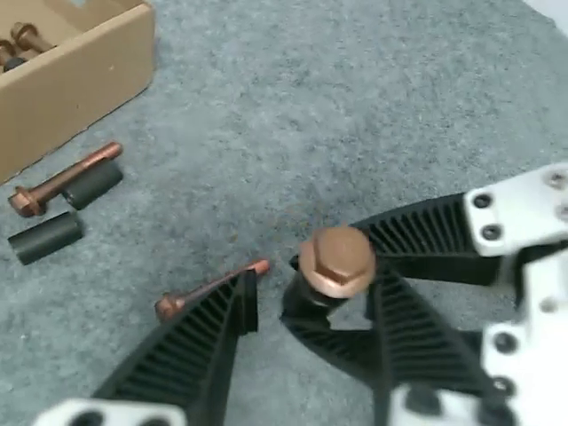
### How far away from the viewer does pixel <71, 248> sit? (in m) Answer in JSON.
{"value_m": 0.236}

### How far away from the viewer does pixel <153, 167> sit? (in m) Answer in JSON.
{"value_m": 0.274}

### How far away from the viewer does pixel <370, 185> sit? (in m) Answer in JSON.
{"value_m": 0.319}

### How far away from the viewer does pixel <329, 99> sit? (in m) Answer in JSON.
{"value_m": 0.350}

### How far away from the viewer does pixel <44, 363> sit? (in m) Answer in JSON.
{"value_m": 0.206}

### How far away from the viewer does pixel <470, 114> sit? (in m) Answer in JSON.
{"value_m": 0.392}

